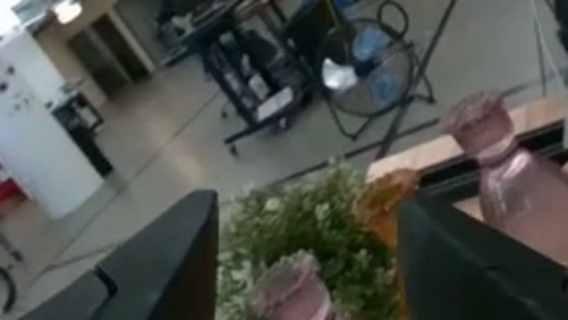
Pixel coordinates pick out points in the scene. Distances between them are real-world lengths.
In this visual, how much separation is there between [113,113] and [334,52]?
229.1 cm

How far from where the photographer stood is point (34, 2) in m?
4.757

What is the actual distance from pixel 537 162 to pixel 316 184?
185 millimetres

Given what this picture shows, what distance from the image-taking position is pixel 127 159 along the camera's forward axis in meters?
5.199

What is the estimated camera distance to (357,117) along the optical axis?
3667mm

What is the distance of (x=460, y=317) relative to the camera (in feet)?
0.277

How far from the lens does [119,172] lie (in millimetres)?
5223

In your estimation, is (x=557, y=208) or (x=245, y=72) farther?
(x=245, y=72)

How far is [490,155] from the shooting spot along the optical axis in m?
0.354

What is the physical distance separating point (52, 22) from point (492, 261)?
5262mm

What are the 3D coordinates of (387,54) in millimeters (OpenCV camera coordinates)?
(562, -581, 3487)

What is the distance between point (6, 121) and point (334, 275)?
4.792 m

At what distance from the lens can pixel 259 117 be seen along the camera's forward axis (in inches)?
177.50

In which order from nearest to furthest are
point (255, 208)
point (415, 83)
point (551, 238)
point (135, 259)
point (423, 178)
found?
point (135, 259)
point (551, 238)
point (255, 208)
point (423, 178)
point (415, 83)

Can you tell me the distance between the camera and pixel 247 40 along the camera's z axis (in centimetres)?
440.7

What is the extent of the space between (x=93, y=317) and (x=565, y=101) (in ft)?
2.723

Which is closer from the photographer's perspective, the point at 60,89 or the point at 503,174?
the point at 503,174

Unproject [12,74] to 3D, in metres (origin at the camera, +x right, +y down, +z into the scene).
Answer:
(-2.092, -0.662, 4.779)

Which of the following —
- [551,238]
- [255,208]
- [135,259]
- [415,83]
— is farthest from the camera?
[415,83]

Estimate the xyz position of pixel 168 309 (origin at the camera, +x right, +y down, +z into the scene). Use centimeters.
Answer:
(-1.3, 1.6, 7.1)

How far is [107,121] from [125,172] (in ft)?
1.466

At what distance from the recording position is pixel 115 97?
16.766ft

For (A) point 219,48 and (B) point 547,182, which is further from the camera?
(A) point 219,48
